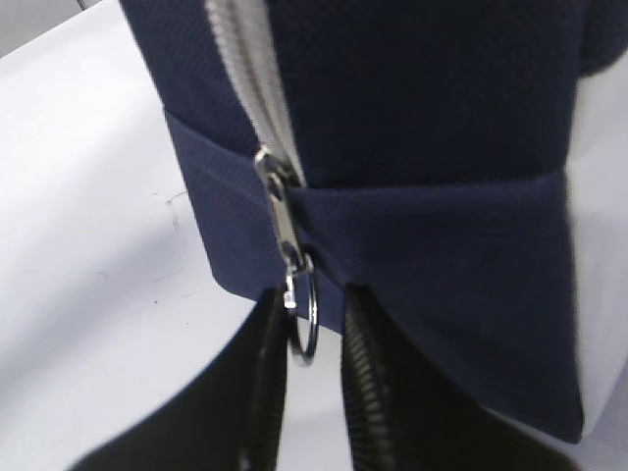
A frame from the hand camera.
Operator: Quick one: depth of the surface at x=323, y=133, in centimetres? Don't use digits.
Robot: Nine centimetres
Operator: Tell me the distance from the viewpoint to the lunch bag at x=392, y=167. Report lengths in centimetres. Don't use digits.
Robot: Nine centimetres
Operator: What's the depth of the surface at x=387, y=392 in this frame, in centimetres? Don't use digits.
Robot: Seven centimetres
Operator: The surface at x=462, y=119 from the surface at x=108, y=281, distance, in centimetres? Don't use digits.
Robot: Twenty-two centimetres
